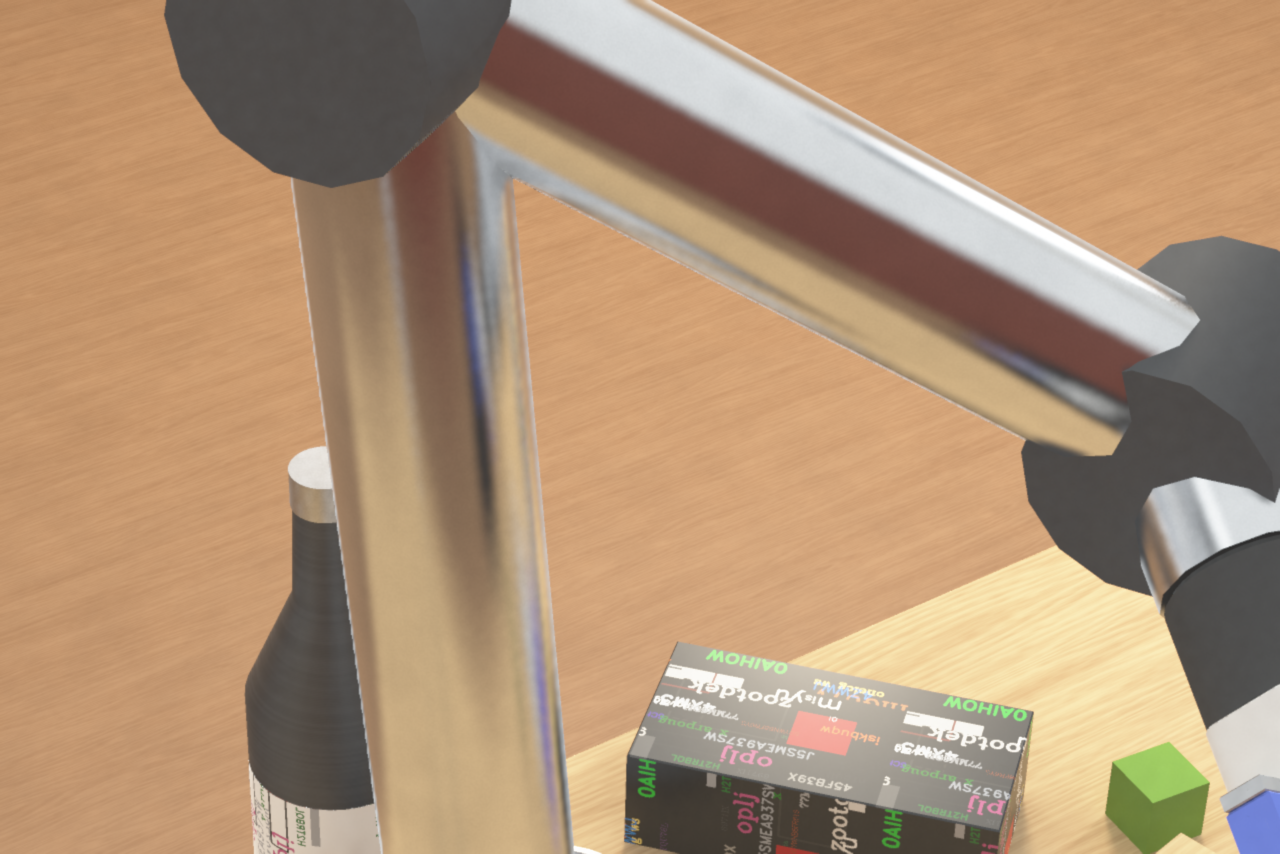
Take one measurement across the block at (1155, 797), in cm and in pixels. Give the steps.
Actual size ≈ 5.4 cm
Opposite edges: (1107, 816), (1206, 779)
Size in pixels = √((1206 − 1107)² + (816 − 779)²) = 106 px
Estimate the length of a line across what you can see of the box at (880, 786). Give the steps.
Actual size ≈ 18.8 cm
Opposite edges: (634, 738), (1018, 814)
Size in pixels = √((1018 − 634)² + (814 − 738)²) = 391 px
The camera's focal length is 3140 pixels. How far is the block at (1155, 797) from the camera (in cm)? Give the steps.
Distance from the camera = focal length × actual size ÷ size in pixels = 3140 × 5.4 ÷ 106 = 160.0 cm
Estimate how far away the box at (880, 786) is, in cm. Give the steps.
Distance from the camera = focal length × actual size ÷ size in pixels = 3140 × 18.8 ÷ 391 = 151.0 cm
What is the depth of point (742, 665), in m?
1.565
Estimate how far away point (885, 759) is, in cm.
150.8
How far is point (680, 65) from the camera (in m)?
1.014
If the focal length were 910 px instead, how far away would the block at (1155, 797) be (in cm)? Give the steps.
Distance from the camera = focal length × actual size ÷ size in pixels = 910 × 5.4 ÷ 106 = 46.4 cm
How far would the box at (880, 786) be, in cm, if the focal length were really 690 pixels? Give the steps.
Distance from the camera = focal length × actual size ÷ size in pixels = 690 × 18.8 ÷ 391 = 33.2 cm
